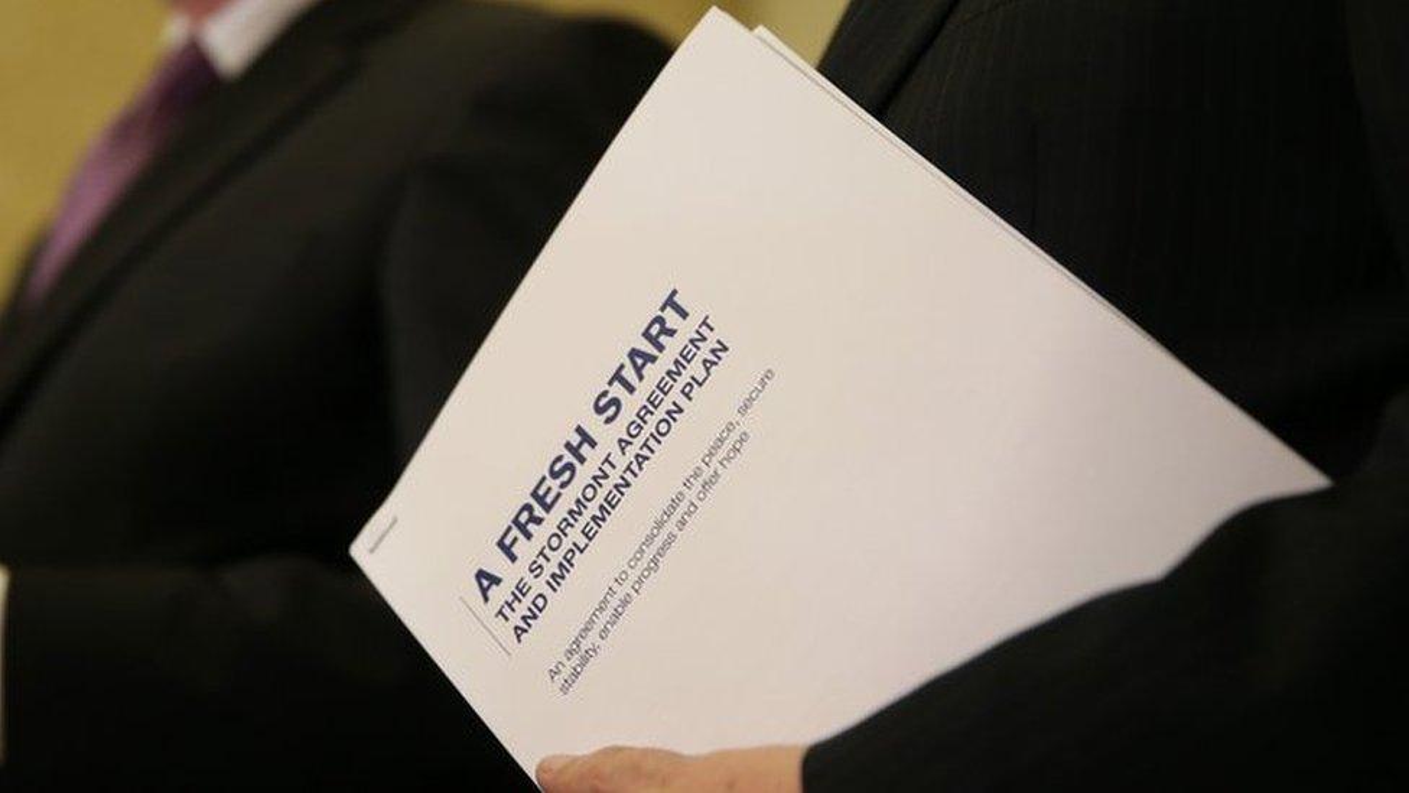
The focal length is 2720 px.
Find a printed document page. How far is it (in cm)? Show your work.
Location: (786, 438)
Endpoints: (352, 546), (1161, 351)
Size in pixels = √((1161 - 352)² + (546 - 351)²) = 832 px
Physical size ≈ 26.5 cm
Depth = focal length · physical size / size in pixels = 2720 · 26.5 / 832 = 86.6 cm
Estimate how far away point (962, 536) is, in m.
0.840
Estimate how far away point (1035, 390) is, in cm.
83.4
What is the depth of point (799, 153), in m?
0.876
